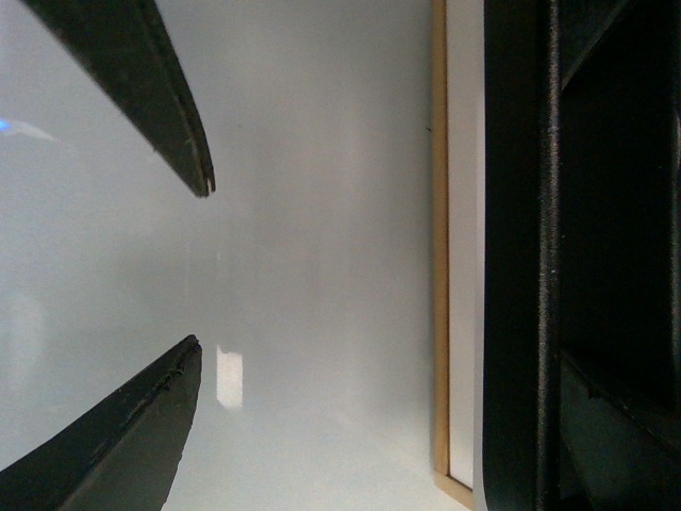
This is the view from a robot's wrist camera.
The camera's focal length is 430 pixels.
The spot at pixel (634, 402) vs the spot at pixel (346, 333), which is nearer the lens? The spot at pixel (634, 402).
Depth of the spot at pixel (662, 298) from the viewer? 7.9 centimeters.
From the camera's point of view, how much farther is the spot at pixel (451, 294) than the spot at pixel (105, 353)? 7.6 centimeters.
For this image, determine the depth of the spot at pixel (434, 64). 26.3 centimeters.
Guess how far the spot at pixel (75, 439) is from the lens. 6.7 centimeters.
